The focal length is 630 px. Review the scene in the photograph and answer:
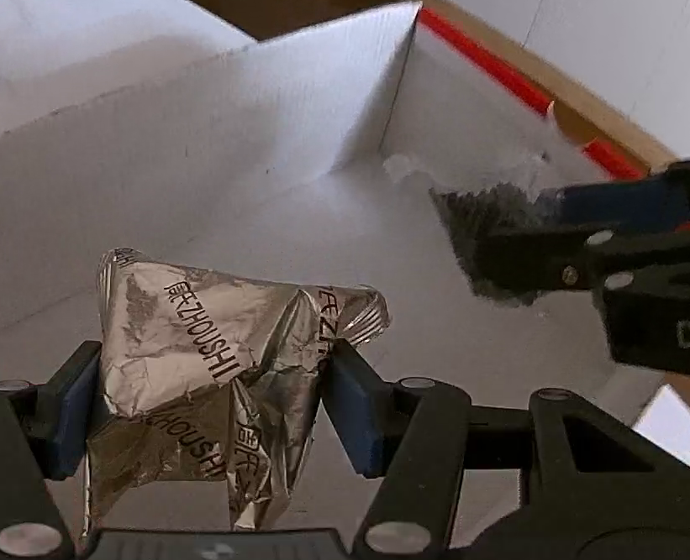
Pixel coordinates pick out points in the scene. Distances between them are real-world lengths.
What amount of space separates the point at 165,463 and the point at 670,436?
0.968ft

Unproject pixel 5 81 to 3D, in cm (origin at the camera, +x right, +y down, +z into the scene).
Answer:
(-22.7, -13.4, 36.8)

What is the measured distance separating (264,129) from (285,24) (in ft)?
5.436

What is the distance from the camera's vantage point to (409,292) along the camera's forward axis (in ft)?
1.080

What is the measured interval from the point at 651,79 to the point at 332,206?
1.598 meters

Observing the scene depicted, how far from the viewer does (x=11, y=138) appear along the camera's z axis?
0.203m

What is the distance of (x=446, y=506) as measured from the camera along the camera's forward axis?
73 mm

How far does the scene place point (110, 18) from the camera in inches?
17.11

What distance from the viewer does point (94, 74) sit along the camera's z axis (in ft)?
1.273

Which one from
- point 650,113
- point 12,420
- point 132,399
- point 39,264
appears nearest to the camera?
point 12,420

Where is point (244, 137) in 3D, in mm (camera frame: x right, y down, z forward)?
(-48, -69, 297)

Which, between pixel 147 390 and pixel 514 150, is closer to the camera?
pixel 147 390

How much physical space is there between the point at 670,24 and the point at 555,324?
5.038 feet

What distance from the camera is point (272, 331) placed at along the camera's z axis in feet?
0.432

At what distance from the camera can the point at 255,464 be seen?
0.129 metres

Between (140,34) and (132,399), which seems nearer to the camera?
(132,399)

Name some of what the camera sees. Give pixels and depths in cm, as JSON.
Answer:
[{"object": "foil packet", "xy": [222, 359], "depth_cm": 12.6}]

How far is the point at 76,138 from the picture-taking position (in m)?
0.226
